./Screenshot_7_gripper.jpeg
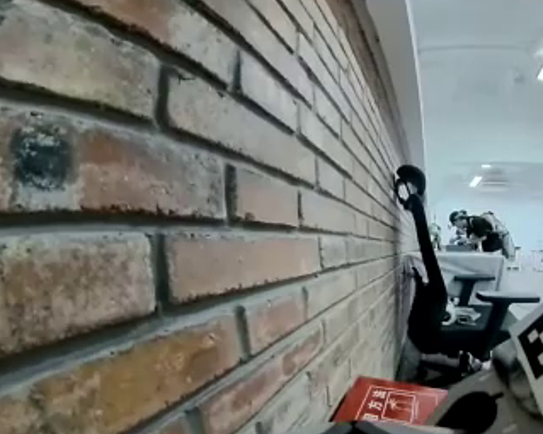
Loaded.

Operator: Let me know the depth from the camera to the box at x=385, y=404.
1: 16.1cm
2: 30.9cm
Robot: 2
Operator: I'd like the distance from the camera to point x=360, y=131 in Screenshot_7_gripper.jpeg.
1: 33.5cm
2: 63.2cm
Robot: 2
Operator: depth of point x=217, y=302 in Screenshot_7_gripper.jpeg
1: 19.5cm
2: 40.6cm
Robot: 1
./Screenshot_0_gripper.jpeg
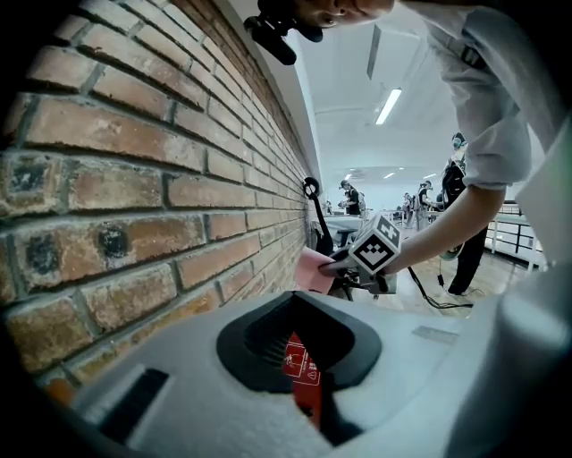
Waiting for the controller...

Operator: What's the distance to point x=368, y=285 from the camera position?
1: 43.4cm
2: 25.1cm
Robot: 2
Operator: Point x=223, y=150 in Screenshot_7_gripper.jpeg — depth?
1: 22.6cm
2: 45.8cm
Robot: 1
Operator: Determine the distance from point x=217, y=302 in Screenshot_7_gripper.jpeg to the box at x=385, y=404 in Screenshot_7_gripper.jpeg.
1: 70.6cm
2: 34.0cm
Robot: 2
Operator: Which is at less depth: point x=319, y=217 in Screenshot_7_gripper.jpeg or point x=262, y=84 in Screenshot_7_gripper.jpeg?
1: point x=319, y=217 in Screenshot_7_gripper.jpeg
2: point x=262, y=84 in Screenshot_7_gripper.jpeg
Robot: 2
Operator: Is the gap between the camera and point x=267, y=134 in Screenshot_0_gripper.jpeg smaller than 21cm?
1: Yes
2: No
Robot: 2
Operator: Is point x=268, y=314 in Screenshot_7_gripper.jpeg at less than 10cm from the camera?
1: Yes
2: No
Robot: 2
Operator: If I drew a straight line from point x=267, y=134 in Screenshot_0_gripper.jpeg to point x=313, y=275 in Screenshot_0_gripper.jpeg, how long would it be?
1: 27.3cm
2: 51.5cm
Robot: 2
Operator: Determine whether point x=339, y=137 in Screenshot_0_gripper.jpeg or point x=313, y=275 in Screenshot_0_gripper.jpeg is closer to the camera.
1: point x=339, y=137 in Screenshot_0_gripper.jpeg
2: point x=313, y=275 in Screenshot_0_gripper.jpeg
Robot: 2
